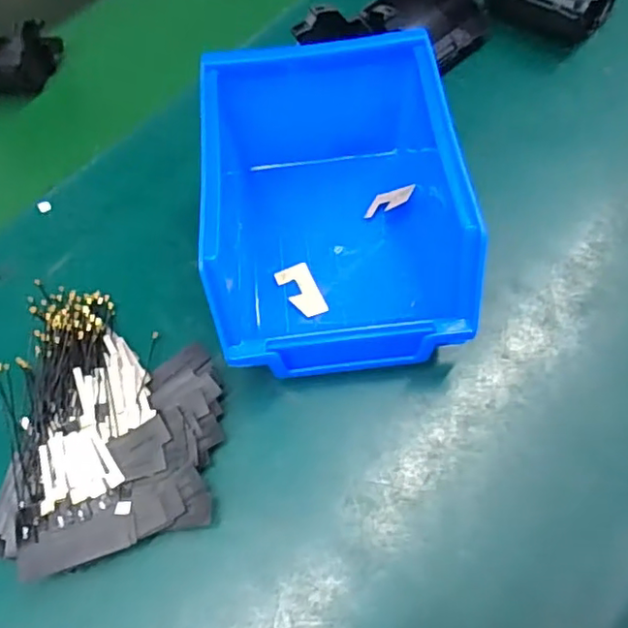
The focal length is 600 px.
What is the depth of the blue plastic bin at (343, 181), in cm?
27.8
